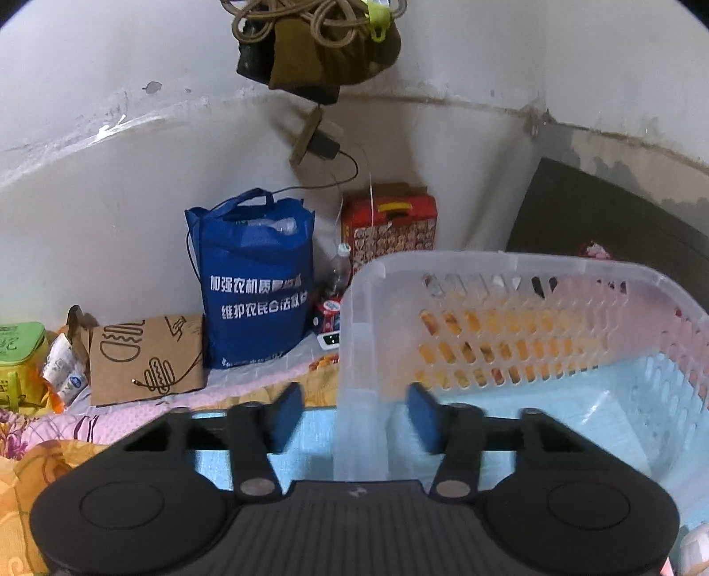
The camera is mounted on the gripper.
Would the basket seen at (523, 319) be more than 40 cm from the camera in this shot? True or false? false
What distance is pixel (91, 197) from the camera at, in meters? 0.49 m
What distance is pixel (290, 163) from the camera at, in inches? 26 in
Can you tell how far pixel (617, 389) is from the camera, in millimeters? 233 mm
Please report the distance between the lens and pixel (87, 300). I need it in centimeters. 60 cm
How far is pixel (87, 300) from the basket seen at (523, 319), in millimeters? 851 mm
